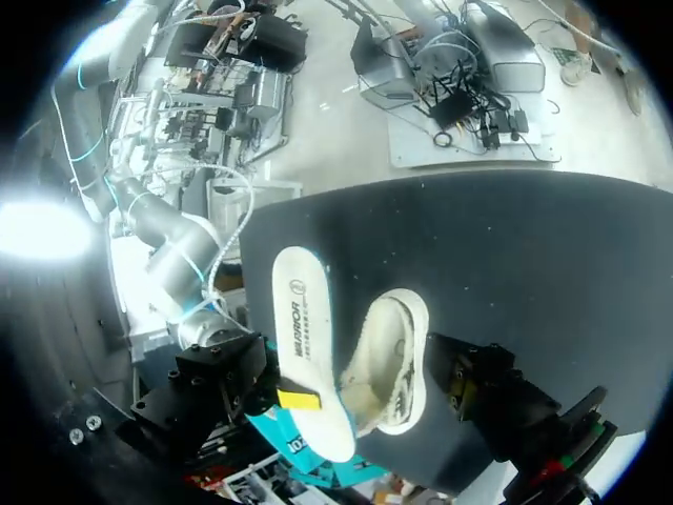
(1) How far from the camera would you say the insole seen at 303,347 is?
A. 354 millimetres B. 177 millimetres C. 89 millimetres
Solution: B.
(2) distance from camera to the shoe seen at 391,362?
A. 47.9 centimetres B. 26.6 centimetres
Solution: B.
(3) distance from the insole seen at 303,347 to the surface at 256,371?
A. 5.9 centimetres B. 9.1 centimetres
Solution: B.
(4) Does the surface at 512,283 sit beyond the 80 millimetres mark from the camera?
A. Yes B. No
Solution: A.
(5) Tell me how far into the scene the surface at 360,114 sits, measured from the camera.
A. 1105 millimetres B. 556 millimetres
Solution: A.
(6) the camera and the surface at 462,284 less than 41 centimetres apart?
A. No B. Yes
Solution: B.
